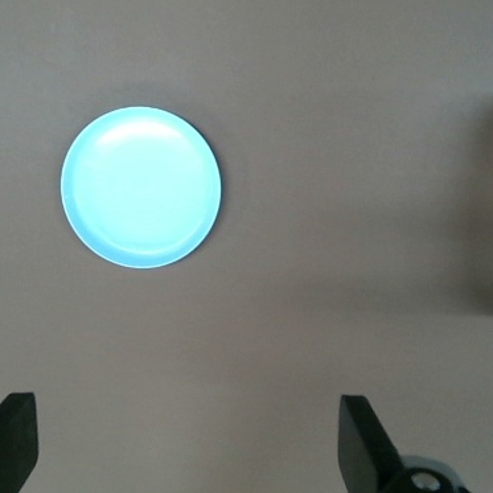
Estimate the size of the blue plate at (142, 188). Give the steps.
True span ≈ 18.9 cm
Edge pixels: (60, 188), (222, 188)
Apparent span = 222 − 60 = 162 px
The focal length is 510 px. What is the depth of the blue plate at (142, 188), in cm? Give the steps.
Distance from the camera = focal length × true span / apparent span = 510 × 18.9 / 162 = 59.5 cm
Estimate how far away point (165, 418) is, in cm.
65.0
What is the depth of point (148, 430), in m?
0.654
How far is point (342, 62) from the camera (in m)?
0.573
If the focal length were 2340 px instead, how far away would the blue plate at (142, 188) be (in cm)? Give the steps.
Distance from the camera = focal length × true span / apparent span = 2340 × 18.9 / 162 = 273.0 cm
